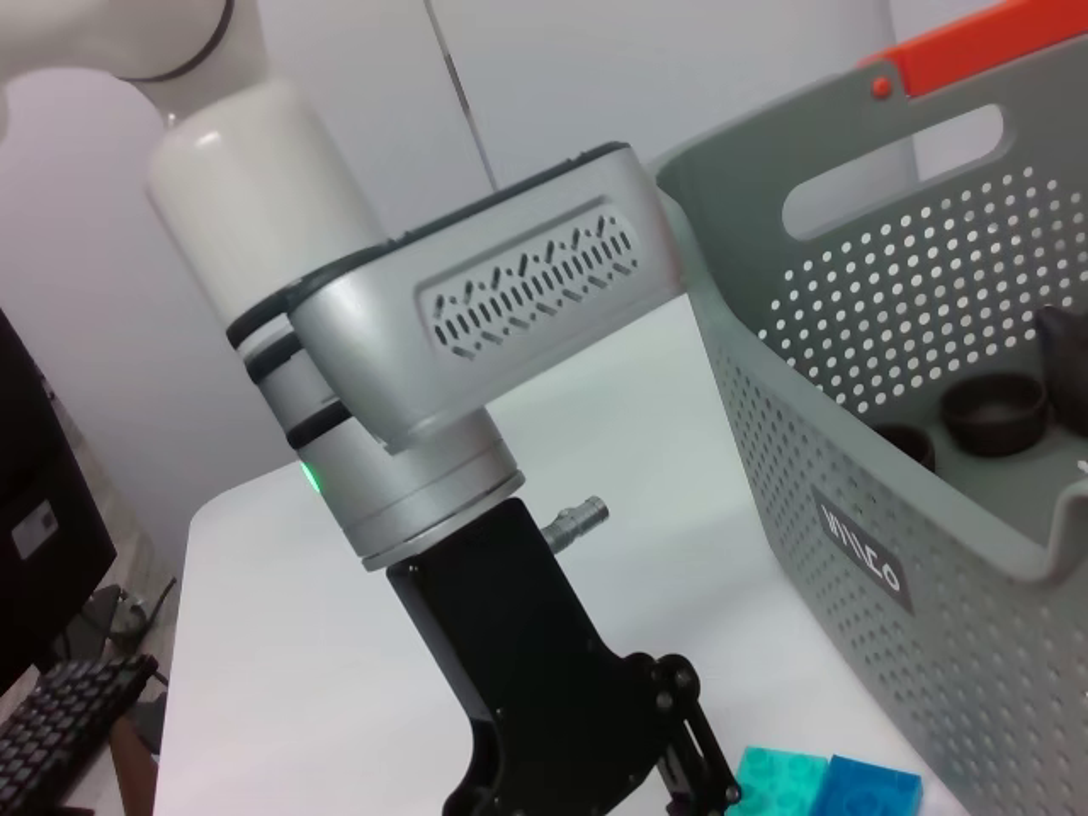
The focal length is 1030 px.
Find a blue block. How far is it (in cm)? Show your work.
Location: (872, 791)
Edge pixels: (821, 785), (922, 785)
Span in the image = 922 - 821 = 101 px
Actual span ≈ 3.3 cm
Depth = focal length × actual span / span in the image = 1030 × 3.3 / 101 = 33.7 cm
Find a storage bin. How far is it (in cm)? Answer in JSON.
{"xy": [850, 393], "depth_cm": 49.3}
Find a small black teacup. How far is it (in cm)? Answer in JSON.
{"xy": [995, 408], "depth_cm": 49.2}
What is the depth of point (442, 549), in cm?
29.1
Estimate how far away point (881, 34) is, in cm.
76.3
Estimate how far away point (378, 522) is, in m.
0.289
